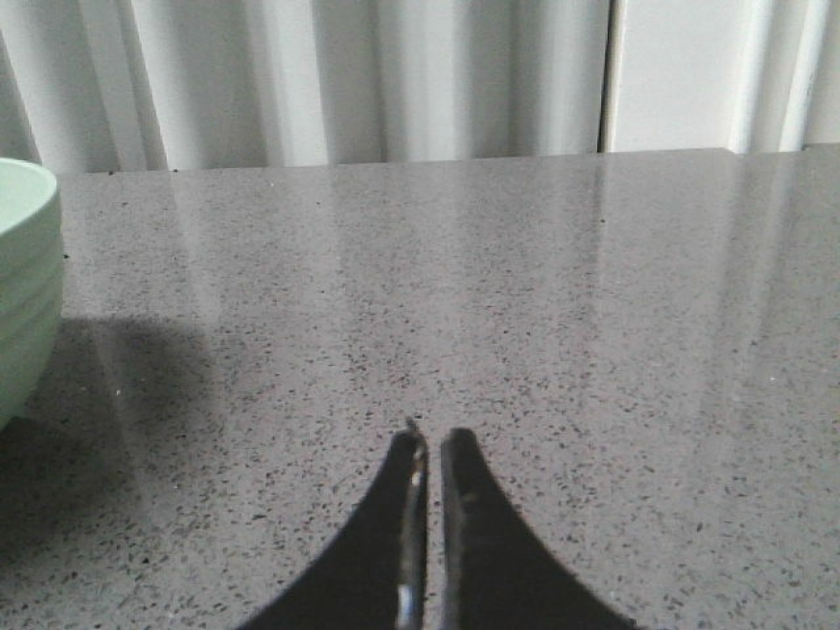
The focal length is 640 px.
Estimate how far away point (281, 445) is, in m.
0.248
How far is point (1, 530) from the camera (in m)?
0.214
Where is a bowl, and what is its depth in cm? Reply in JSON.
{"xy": [30, 210], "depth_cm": 21.0}
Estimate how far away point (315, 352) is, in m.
0.311
